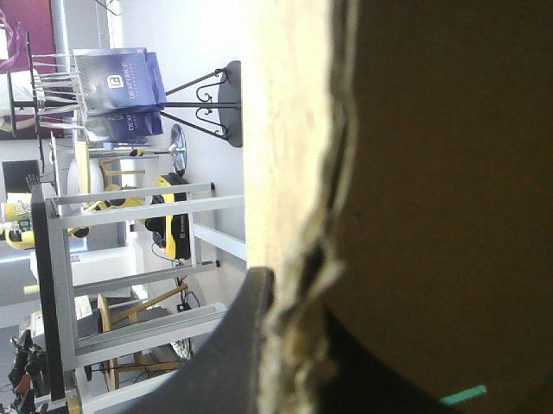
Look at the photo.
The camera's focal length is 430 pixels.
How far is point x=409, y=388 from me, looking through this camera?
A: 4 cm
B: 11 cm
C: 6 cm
C
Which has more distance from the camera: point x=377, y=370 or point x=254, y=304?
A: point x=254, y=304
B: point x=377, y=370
A
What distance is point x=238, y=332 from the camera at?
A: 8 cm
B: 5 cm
A
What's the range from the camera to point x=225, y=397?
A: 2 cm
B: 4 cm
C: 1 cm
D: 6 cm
D
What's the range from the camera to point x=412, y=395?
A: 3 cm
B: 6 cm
B
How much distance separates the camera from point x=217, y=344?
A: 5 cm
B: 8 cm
B
